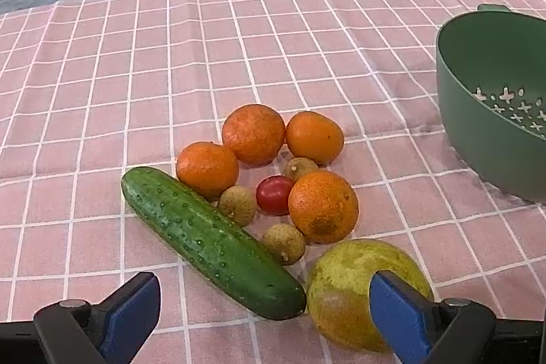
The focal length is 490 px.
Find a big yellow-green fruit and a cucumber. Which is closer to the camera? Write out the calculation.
Big yellow-green fruit: at (348, 282), depth ≈ 24.0 cm
Cucumber: at (209, 242), depth ≈ 28.2 cm
Depths: 24.0 < 28.2
Closer to the camera: big yellow-green fruit
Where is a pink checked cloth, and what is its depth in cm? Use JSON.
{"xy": [0, 93], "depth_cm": 45.7}
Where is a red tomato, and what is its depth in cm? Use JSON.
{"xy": [273, 195], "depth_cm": 32.9}
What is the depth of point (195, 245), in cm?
28.6
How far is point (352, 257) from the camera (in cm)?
24.8
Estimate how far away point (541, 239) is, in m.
0.319
